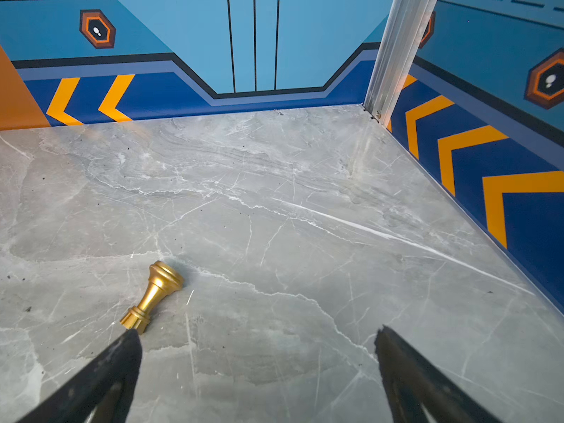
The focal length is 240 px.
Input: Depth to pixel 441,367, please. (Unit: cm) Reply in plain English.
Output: Looking through the camera, pixel 441,367 is about 17.4 centimetres away.
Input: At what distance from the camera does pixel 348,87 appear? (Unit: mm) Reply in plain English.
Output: The z-distance from the camera to pixel 348,87 is 452 millimetres.
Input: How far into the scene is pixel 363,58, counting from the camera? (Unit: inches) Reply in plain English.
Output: Looking through the camera, pixel 363,58 is about 16.7 inches away.
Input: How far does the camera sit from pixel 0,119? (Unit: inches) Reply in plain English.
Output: The camera sees pixel 0,119 at a depth of 13.5 inches.
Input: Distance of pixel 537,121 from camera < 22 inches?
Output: Yes
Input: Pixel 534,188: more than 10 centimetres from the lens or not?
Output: Yes
